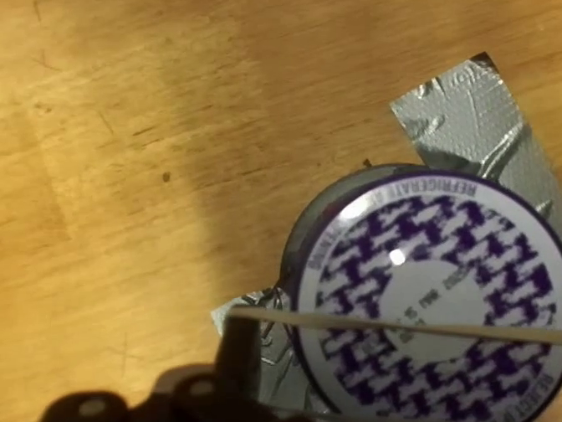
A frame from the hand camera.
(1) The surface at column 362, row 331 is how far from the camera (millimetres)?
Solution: 143 mm
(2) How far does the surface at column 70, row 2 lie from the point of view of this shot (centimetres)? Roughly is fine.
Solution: 30 cm
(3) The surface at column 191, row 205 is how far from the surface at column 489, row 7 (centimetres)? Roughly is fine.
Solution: 16 cm
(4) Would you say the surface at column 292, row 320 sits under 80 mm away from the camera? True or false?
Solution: False
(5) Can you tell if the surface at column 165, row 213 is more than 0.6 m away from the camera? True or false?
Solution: False
